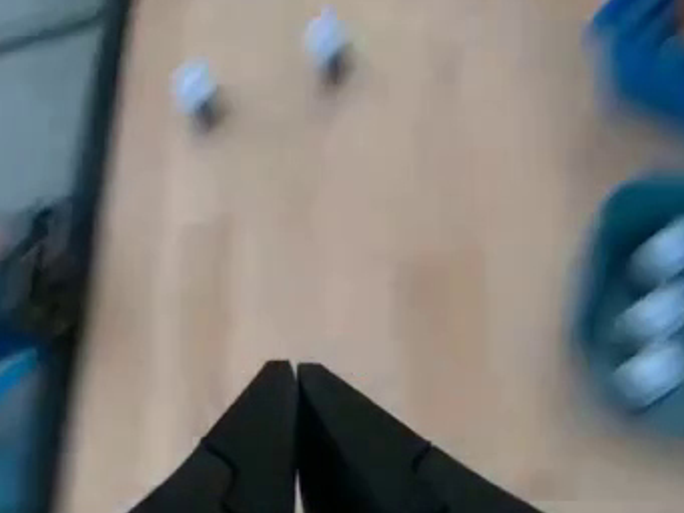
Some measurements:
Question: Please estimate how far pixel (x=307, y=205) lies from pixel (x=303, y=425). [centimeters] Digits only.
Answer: 30.9

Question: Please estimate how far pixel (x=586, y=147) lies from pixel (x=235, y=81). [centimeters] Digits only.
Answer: 22.4

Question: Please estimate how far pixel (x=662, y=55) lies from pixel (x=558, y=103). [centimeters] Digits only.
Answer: 6.8

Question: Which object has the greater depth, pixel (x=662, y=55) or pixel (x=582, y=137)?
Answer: pixel (x=582, y=137)

